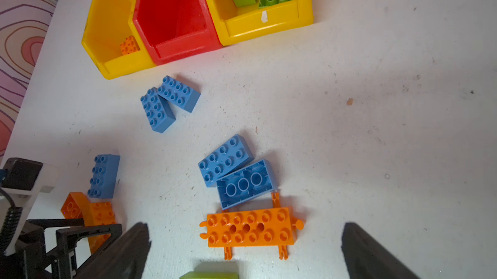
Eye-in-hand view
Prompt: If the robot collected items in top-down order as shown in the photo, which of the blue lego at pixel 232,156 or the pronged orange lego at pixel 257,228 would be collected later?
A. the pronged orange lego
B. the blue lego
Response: A. the pronged orange lego

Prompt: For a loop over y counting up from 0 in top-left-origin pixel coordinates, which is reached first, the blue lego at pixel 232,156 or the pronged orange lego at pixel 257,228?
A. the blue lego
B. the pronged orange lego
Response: A. the blue lego

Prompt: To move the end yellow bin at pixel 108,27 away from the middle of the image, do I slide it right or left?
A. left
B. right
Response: A. left

